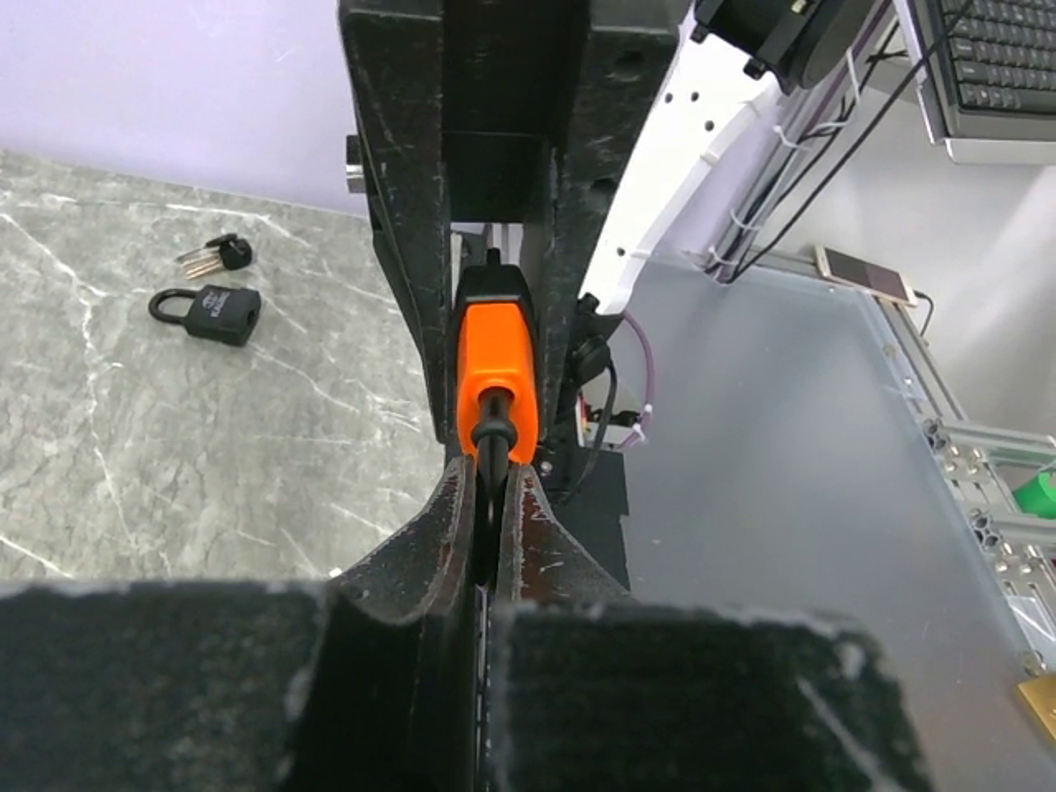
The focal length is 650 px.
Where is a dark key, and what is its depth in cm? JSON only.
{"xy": [1032, 99], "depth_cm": 53.7}
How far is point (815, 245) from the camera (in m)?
0.94
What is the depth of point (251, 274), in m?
0.63
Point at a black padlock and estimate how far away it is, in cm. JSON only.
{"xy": [221, 314], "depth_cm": 56.1}
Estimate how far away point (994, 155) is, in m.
0.51
